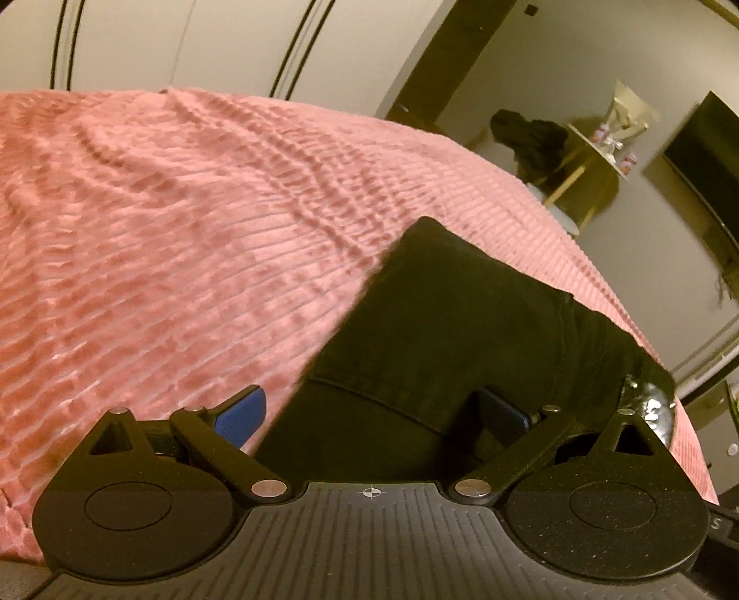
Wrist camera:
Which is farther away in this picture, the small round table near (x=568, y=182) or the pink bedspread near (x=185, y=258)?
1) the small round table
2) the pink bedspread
1
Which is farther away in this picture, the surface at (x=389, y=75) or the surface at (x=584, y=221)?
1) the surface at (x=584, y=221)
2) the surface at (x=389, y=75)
1
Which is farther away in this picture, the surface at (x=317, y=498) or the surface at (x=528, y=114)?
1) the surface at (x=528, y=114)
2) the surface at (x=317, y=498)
1
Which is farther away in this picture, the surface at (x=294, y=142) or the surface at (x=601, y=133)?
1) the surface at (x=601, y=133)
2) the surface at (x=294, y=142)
1
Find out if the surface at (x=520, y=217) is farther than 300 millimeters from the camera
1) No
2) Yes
2
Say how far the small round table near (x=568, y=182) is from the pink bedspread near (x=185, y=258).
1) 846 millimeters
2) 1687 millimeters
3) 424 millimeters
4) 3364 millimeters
2
